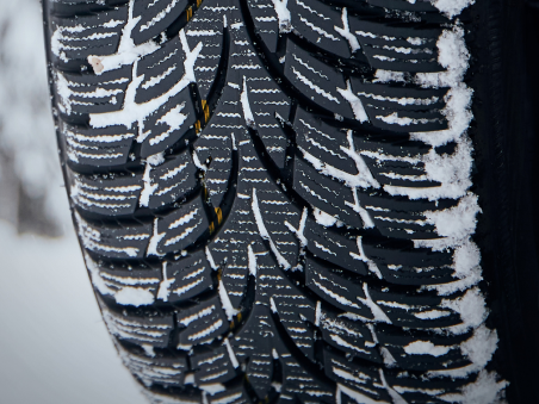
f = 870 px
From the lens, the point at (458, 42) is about 16.0 in away.
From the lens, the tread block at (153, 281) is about 18.4 in away.
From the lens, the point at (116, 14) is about 17.2 in away.
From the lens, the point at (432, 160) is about 16.3 in away.
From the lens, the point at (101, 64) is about 17.5 in away.
